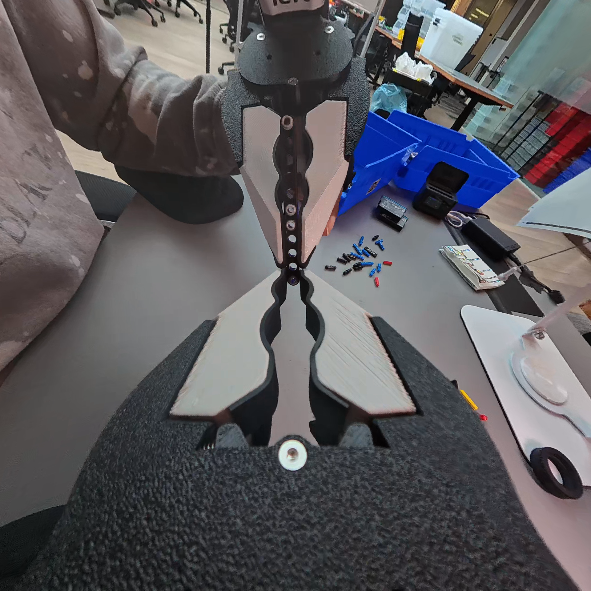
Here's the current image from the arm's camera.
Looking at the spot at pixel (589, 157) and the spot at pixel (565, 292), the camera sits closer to the spot at pixel (565, 292).
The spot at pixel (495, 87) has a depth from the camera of 4.57 m.
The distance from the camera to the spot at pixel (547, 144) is 3.78 m.
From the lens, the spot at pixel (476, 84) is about 2.76 m away.
